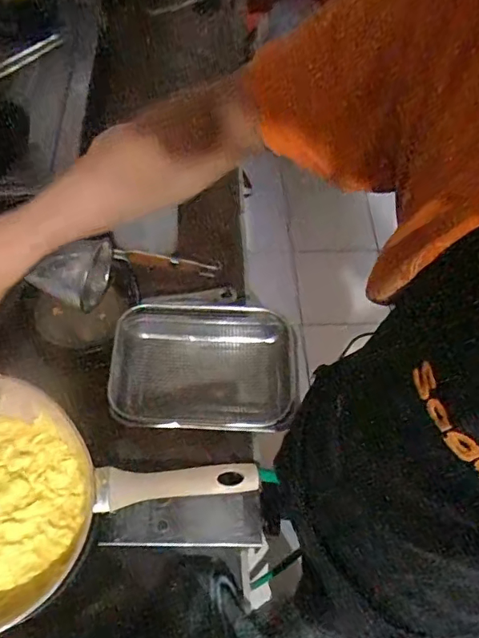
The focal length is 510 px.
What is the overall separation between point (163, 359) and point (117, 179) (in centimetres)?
47.3

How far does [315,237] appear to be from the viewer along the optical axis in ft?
6.014

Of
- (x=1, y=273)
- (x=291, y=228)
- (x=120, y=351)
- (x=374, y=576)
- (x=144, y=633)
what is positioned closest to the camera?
(x=1, y=273)

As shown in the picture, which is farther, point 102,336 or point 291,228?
point 291,228

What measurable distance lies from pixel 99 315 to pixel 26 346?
0.138 metres

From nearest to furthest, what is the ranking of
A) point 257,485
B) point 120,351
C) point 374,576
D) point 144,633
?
point 374,576 → point 257,485 → point 144,633 → point 120,351

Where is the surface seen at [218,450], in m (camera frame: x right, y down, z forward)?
(-0.035, 0.212, 0.815)

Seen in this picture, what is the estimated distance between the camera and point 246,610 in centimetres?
67.4

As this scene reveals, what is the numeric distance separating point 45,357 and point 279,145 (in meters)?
0.619

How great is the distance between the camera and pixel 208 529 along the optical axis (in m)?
0.694

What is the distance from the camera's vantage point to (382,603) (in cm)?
49.5

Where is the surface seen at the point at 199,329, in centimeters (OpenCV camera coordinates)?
(-7.1, 2.0, 90.7)

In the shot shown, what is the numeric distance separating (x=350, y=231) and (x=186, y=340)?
1.127m

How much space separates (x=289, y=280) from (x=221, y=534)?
1.253m

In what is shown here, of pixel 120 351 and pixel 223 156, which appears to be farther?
pixel 120 351

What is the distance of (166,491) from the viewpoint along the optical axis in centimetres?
57.2

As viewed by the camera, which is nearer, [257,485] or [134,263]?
[257,485]

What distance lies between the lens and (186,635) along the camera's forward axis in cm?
64.2

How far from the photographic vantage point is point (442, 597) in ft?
1.450

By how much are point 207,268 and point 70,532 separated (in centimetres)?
54.7

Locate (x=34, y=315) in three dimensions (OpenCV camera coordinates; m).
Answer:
(-0.372, -0.007, 0.913)

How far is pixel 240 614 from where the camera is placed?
2.188 feet

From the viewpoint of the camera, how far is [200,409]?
84.0 cm
